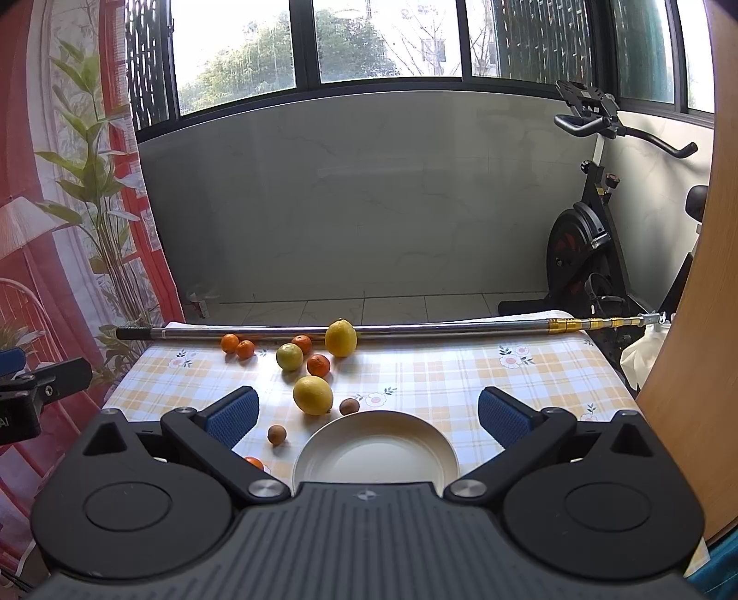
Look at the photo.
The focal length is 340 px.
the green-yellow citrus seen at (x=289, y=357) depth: 56.7 centimeters
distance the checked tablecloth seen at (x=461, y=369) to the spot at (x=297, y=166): 123.4 centimeters
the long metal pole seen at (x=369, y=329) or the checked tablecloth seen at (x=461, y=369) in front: The checked tablecloth
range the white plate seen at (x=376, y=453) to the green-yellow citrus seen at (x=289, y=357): 22.9 centimeters
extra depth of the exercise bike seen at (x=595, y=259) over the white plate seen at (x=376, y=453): 60.6 centimeters
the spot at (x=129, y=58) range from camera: 127.8 centimeters
